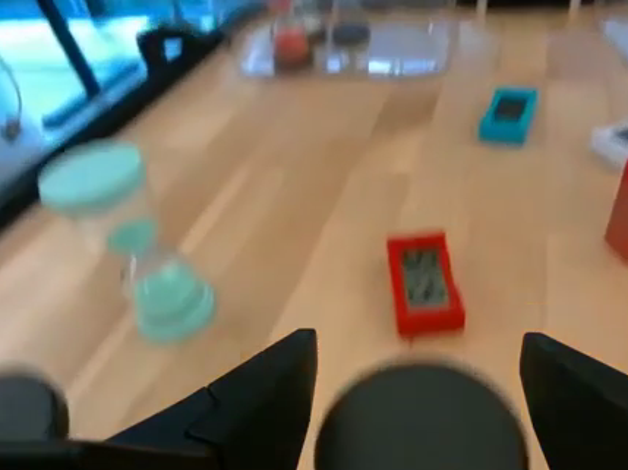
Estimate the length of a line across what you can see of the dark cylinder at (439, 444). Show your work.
Physical size: about 4.1 cm
Edges: (316, 444), (524, 444)
Size in the image = 524 - 316 = 208 px
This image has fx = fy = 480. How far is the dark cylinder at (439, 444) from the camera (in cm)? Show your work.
Distance from the camera = focal length * physical size / size in the image = 480 * 4.1 / 208 = 9.5 cm
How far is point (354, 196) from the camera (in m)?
0.335
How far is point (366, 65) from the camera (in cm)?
47.8
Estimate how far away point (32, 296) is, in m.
0.297
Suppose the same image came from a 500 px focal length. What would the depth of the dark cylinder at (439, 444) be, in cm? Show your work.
Distance from the camera = focal length * physical size / size in the image = 500 * 4.1 / 208 = 9.9 cm
